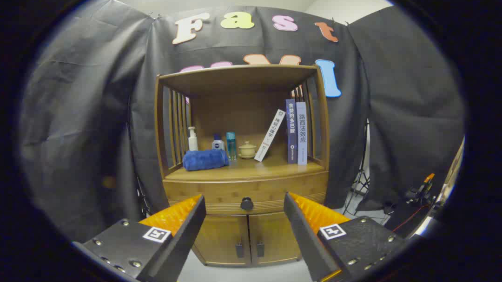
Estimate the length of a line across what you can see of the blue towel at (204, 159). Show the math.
True span: about 17.0 cm
Edges: (182, 161), (227, 158)
Span in the image = sqrt((227 - 182)^2 + (161 - 158)^2) = 45 px
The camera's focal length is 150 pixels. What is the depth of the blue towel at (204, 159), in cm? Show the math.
Depth = focal length * true span / span in the image = 150 * 17.0 / 45 = 56.7 cm
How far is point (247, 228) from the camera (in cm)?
45.1
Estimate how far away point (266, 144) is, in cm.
61.7
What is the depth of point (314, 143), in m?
0.538
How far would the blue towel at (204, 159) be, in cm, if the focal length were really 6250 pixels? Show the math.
Depth = focal length * true span / span in the image = 6250 * 17.0 / 45 = 2361.1 cm
